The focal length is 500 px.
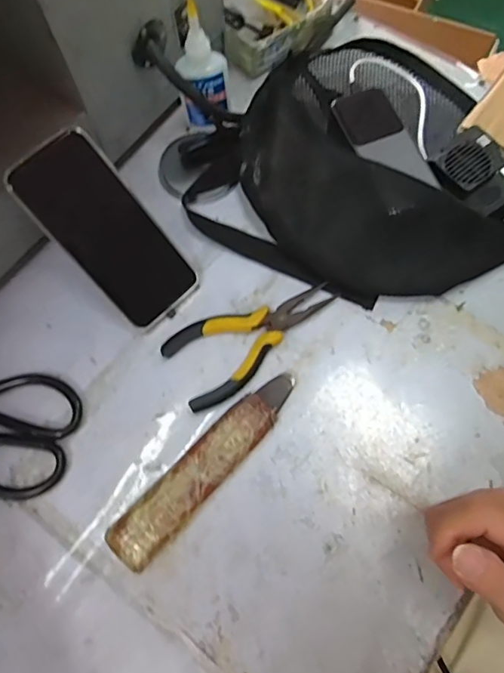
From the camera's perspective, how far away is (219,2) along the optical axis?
1.551 feet

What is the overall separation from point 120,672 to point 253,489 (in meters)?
0.160

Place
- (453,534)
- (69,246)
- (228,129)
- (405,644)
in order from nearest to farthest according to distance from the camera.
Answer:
(453,534) < (405,644) < (69,246) < (228,129)

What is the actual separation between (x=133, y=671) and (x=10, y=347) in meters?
0.275

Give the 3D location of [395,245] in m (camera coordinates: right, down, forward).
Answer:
(0.126, -0.080, 0.440)

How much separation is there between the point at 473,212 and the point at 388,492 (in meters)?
0.246

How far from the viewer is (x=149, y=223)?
1.413 feet

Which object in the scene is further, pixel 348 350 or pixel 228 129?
pixel 228 129

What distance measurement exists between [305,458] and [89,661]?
0.717 feet

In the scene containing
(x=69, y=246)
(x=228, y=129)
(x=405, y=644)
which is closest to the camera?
(x=405, y=644)

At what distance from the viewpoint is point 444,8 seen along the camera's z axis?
1865mm

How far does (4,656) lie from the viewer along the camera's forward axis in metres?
0.370

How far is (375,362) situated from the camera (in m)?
0.432

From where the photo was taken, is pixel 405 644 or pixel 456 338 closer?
pixel 405 644

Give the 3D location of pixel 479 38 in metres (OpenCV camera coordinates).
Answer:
(0.509, -0.665, 1.127)

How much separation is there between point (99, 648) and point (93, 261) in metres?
0.297

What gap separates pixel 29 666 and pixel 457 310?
0.442 meters

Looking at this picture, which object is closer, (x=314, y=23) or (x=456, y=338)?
(x=456, y=338)

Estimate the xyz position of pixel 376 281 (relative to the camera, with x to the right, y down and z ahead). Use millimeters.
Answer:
(111, -49, 446)

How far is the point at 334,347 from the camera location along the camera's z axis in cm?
43.8

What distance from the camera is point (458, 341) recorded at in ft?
1.436

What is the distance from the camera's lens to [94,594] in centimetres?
38.3

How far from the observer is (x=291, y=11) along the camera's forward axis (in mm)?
529
